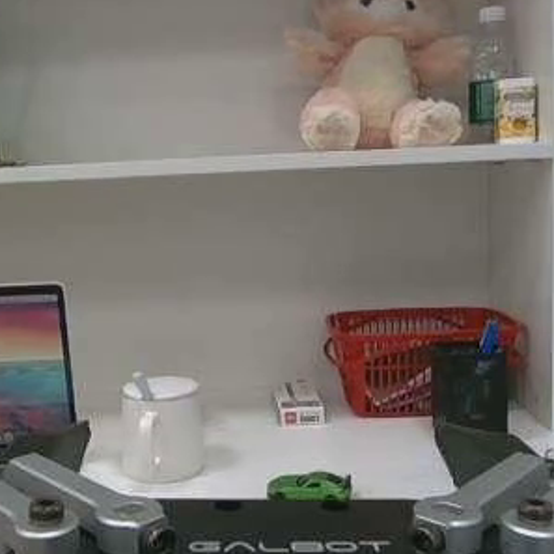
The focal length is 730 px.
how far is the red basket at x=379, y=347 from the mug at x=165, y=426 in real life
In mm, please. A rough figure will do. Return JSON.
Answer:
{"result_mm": 311}
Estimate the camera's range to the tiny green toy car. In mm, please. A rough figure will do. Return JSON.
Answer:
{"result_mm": 717}
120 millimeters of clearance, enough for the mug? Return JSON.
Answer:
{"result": true}
